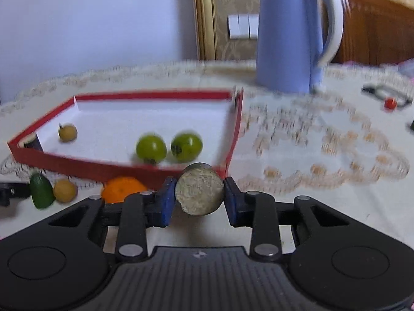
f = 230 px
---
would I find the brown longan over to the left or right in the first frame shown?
Left.
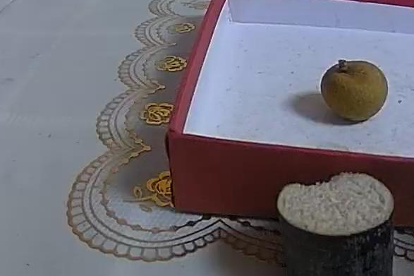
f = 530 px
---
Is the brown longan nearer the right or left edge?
Right.
